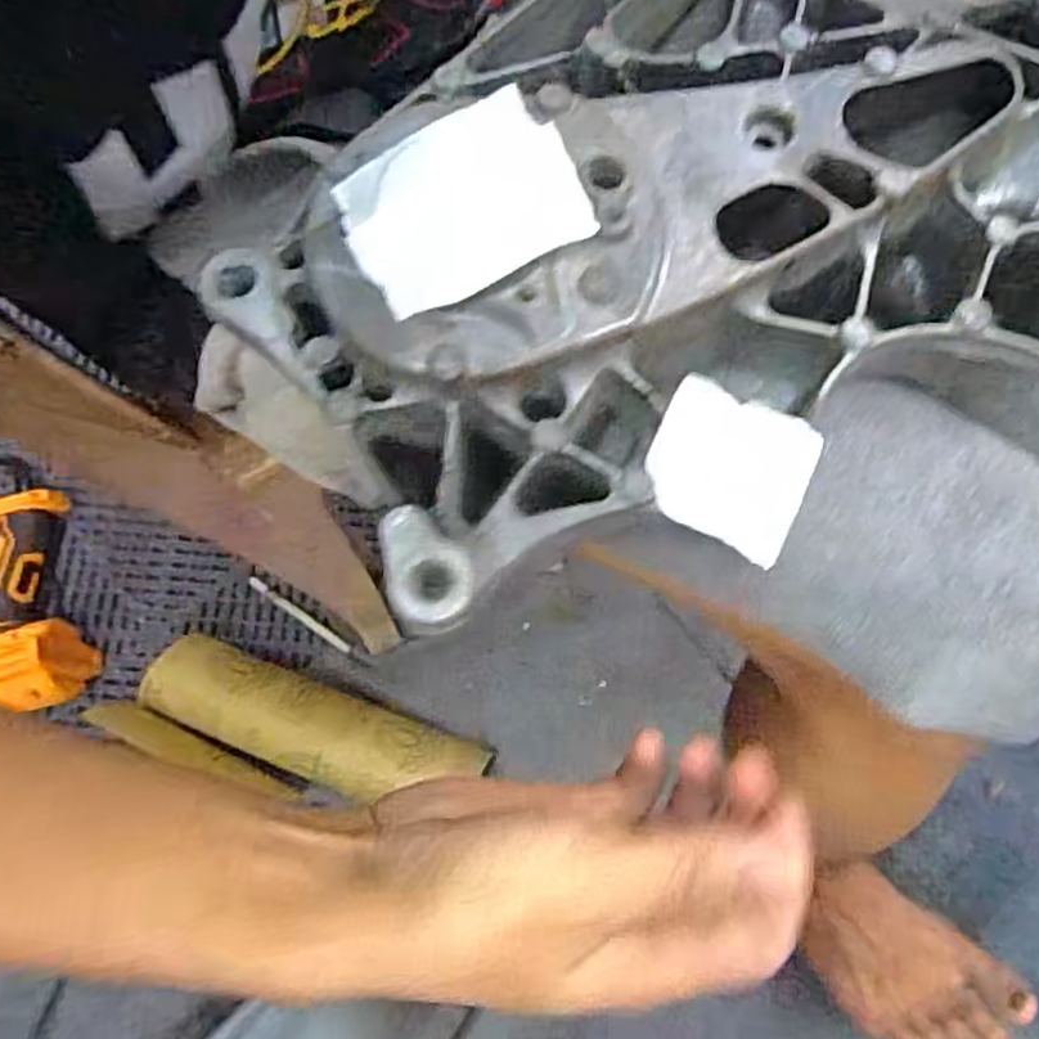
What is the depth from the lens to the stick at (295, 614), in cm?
72.9
